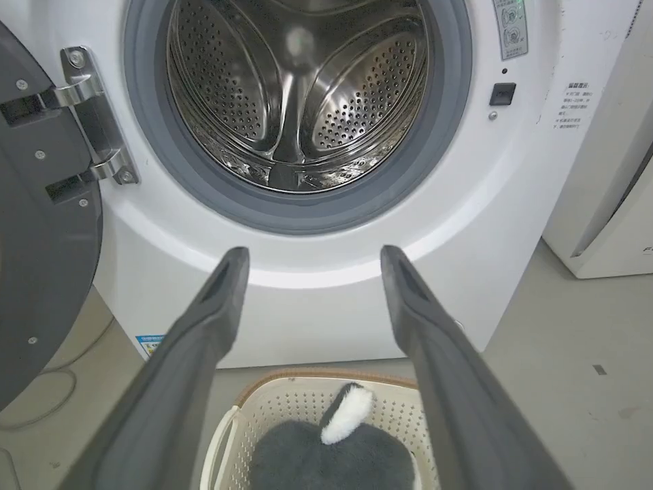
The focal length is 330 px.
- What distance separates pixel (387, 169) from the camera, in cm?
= 42.6
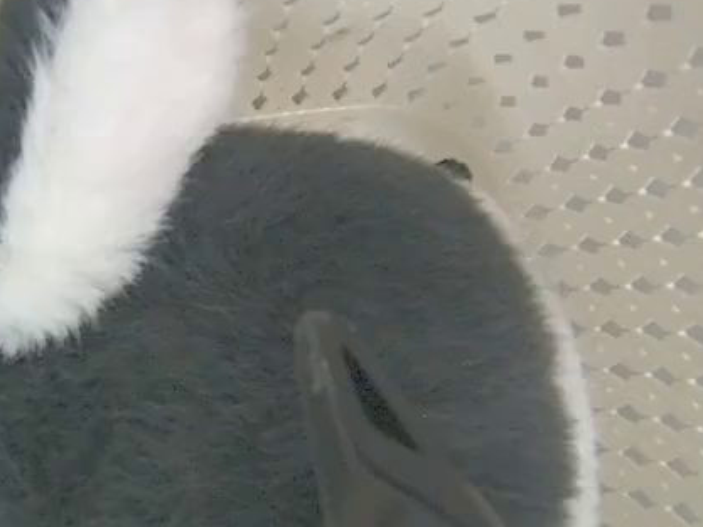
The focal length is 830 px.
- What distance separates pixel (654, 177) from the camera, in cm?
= 21.6
